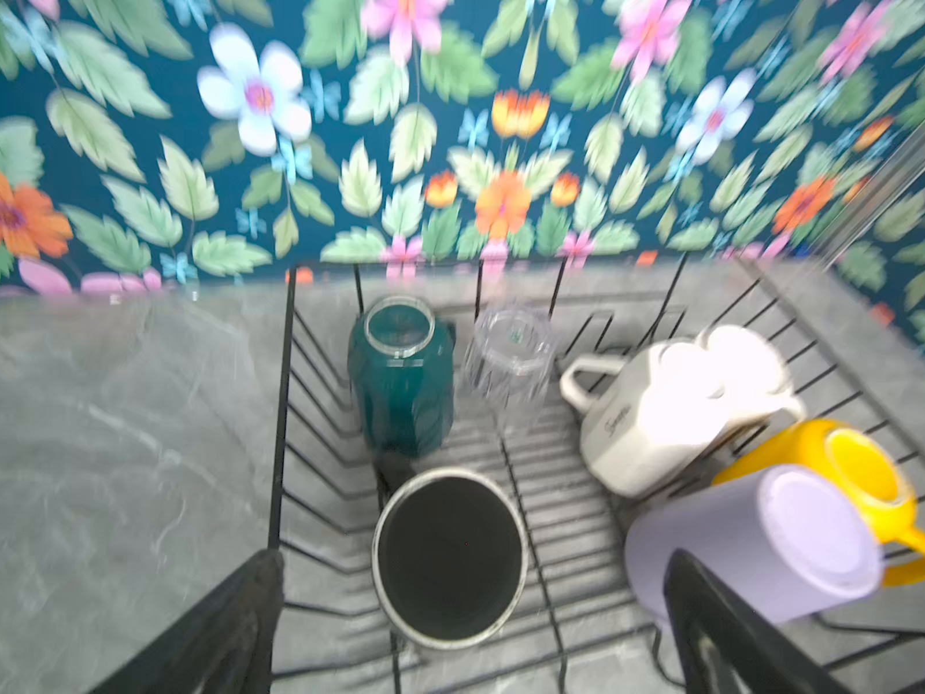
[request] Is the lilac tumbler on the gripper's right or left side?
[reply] My answer: right.
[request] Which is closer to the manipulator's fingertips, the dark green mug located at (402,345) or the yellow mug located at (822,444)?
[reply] That would be the dark green mug.
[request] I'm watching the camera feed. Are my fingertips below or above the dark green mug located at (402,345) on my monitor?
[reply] The fingertips appear below the dark green mug located at (402,345) in the camera image.
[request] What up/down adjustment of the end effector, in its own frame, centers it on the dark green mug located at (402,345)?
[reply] The gripper should go 2.2 centimeters down.
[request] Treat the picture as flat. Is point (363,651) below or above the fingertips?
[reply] Point (363,651) appears below the fingertips in the picture.
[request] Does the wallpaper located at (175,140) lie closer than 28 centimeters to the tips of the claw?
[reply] no
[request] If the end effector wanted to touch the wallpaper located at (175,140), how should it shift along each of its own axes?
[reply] It's 27.0 centimeters left, 9.1 centimeters up and 34.1 centimeters forward.
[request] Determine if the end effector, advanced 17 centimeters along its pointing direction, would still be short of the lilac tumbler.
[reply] no
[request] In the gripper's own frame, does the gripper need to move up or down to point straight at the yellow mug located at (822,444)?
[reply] Go down.
